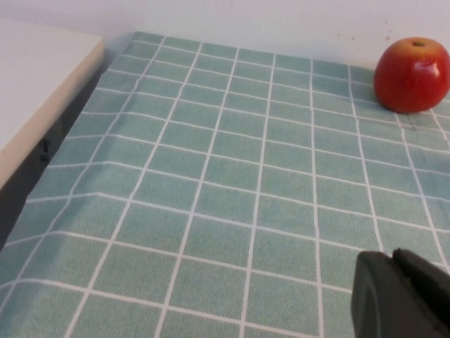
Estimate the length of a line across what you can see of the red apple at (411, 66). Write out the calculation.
Actual span ~ 8.6 cm
Endpoints: (411, 38), (411, 113)
Apparent span = 113 - 38 = 75 px
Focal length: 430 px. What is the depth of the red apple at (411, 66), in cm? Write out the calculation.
Distance = focal length * actual span / apparent span = 430 * 8.6 / 75 = 49.3 cm
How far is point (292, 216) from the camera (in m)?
0.361
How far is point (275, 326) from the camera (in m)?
0.280
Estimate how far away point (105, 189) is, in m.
0.357
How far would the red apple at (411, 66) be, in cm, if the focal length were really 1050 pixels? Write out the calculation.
Distance = focal length * actual span / apparent span = 1050 * 8.6 / 75 = 120.4 cm
